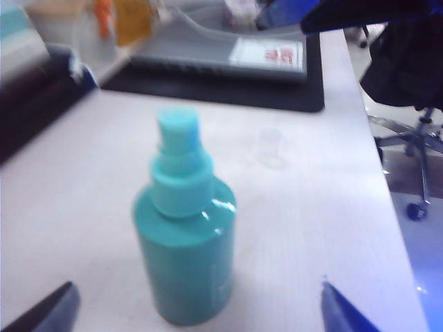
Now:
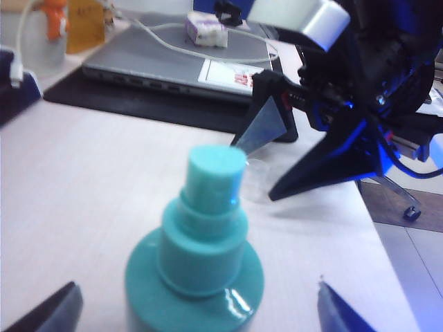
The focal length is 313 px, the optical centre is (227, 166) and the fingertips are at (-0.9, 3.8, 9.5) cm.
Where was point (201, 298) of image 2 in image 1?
[182, 219]
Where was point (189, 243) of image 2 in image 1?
[164, 178]
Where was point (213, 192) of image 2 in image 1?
[172, 139]
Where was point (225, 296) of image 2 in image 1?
[201, 219]
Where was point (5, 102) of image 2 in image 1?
[67, 92]
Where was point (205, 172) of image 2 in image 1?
[166, 125]
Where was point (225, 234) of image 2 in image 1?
[190, 171]
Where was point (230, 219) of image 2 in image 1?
[192, 159]
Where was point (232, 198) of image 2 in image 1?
[191, 144]
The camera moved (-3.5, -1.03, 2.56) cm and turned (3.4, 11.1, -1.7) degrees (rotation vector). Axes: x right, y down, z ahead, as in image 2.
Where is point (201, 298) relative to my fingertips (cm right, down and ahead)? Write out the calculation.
Same point in image 1: (182, 219)
Lens distortion: small
Corrected for the turn = (182, 219) rotated by (-3.4, -11.1, 1.7) degrees = (115, 239)
Disparity in x = 115 - 201 = -86 px
Pixels from centre = 115 - 227 = -112 px
Depth = (focal length * move right - pixels from centre * move ahead) / disparity = (313 * (-3.5) - (-112) * 2.56) / (-86) = (-1095.5 - (-286.72)) / (-86) = -808.78 / (-86) = 9.4 cm
Right of the camera = (x - centre x) * depth / focal length = (201 - 227) * 9.4 / 313 = -0.8 cm
Down from the camera = (y - centre y) * depth / focal length = (298 - 166) * 9.4 / 313 = 4.0 cm
From the fingertips = (right, down, depth) - fingertips = (-0.8, 4.0, 9.4) - (-0.9, 3.8, 9.5) = (0.1, 0.2, -0.1) cm
Is that point where the fingertips would close? yes
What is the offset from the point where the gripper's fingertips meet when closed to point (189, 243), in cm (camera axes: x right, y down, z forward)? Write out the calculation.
Same point in image 1: (164, 178)
Lens distortion: small
Corrected for the turn = (164, 178) rotated by (-3.4, -11.1, 1.7) degrees = (96, 195)
Disparity in x = 96 - 189 = -93 px
Pixels from centre = 96 - 227 = -131 px
Depth = (focal length * move right - pixels from centre * move ahead) / disparity = (313 * (-3.5) - (-131) * 2.56) / (-93) = (-1095.5 - (-335.36)) / (-93) = -760.14 / (-93) = 8.2 cm
Right of the camera = (x - centre x) * depth / focal length = (189 - 227) * 8.2 / 313 = -1.0 cm
Down from the camera = (y - centre y) * depth / focal length = (243 - 166) * 8.2 / 313 = 2.0 cm
From the fingertips = (right, down, depth) - fingertips = (-1.0, 2.0, 8.2) - (-0.9, 3.8, 9.5) = (-0.1, -1.8, -1.3) cm
Is that point where the fingertips would close? no
